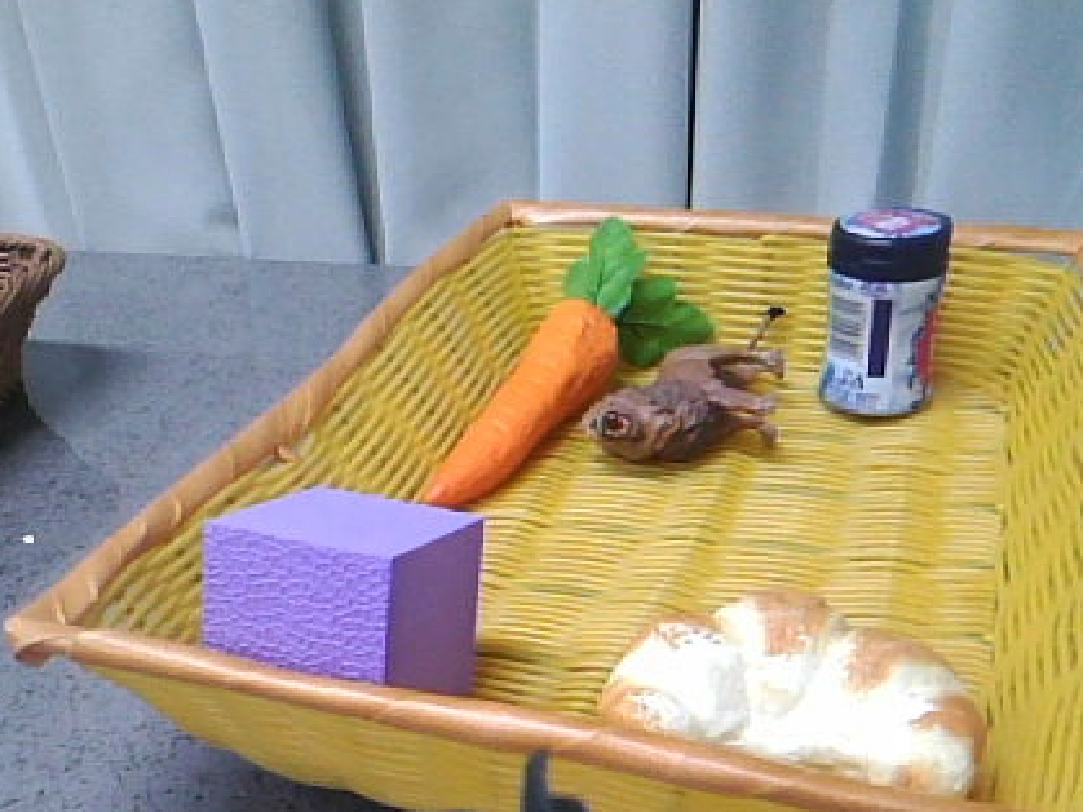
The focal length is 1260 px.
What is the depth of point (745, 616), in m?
0.347
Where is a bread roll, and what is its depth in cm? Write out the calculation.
Pixel: (776, 678)
Edges: (639, 640), (984, 721)
Span in pixels = sqrt((984 - 639)^2 + (721 - 640)^2) = 354 px
Actual span ≈ 8.9 cm
Distance = focal length * actual span / span in pixels = 1260 * 8.9 / 354 = 31.7 cm
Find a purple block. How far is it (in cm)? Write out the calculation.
Pixel: (329, 580)
Edges: (205, 562), (473, 603)
Span in pixels = sqrt((473 - 205)^2 + (603 - 562)^2) = 271 px
Actual span ≈ 7.8 cm
Distance = focal length * actual span / span in pixels = 1260 * 7.8 / 271 = 36.3 cm
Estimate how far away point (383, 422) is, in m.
0.502
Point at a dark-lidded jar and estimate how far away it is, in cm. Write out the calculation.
Pixel: (887, 252)
Edges: (868, 413), (894, 208)
Span in pixels = sqrt((894 - 868)^2 + (413 - 208)^2) = 207 px
Actual span ≈ 8.5 cm
Distance = focal length * actual span / span in pixels = 1260 * 8.5 / 207 = 51.7 cm
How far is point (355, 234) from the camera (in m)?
0.776
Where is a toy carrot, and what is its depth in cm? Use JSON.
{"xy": [616, 314], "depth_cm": 57.5}
